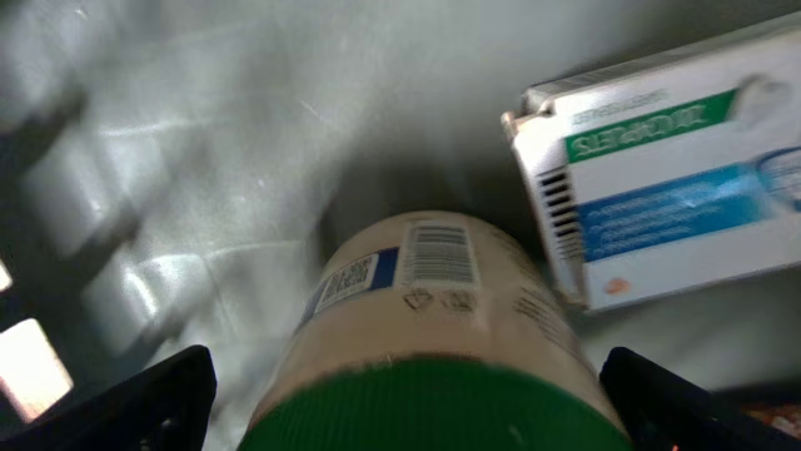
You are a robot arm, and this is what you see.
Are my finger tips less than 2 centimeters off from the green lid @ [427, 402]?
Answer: no
